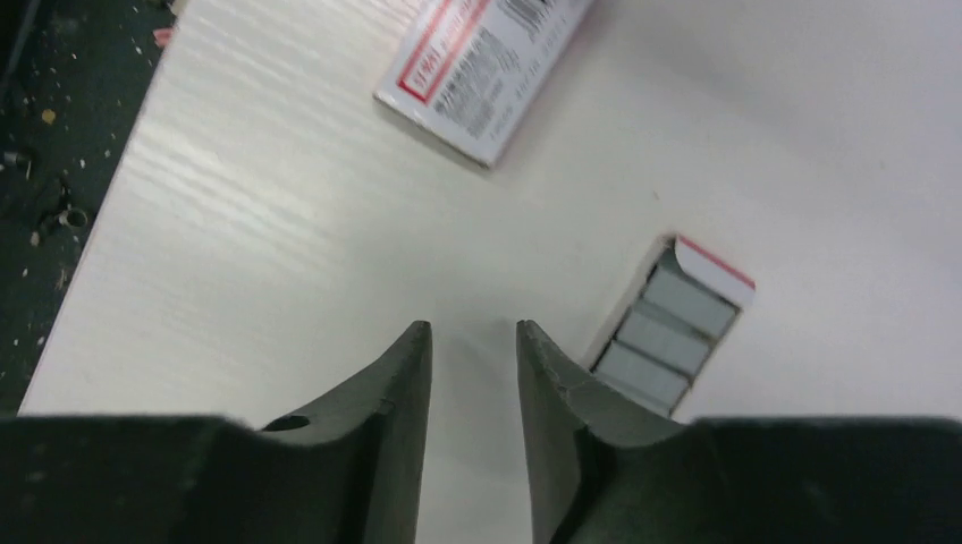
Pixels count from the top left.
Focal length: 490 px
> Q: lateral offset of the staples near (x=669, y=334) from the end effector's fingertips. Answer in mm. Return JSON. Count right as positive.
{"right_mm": 71}
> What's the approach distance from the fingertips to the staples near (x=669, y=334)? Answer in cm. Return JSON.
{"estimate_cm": 1.4}
